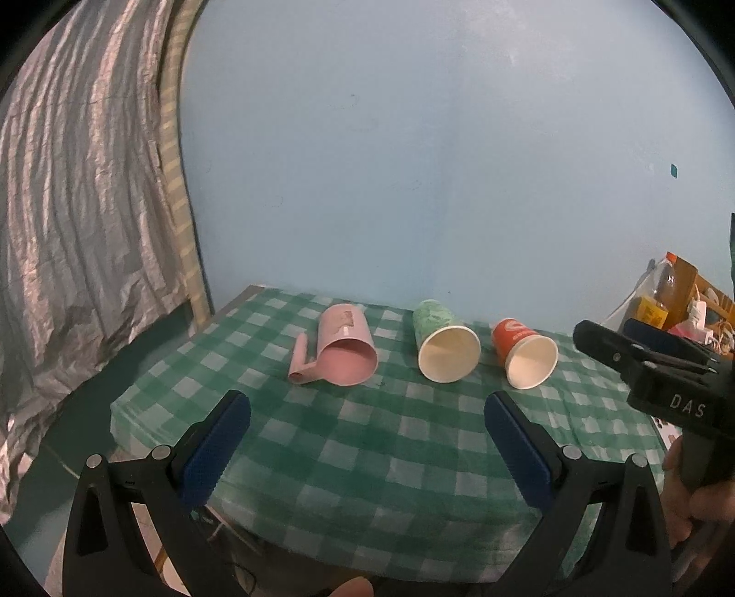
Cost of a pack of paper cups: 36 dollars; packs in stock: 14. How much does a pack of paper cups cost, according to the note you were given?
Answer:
36 dollars
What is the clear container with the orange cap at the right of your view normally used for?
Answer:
Holding liquid.
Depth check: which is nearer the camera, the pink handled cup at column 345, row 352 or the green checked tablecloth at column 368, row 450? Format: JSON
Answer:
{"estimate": "green checked tablecloth"}
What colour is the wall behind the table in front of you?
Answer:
The wall is light blue.
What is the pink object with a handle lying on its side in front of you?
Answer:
It is a pink cup.
